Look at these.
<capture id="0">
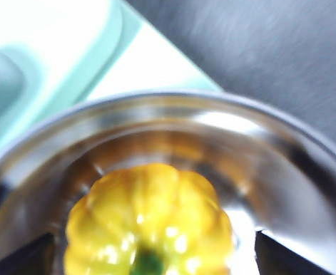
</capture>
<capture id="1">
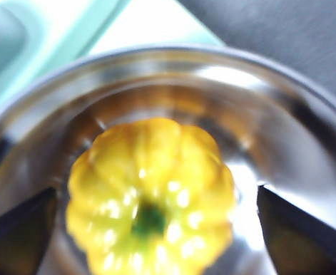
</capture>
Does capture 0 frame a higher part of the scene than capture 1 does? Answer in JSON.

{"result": "yes"}

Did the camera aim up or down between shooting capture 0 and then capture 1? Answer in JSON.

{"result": "down"}

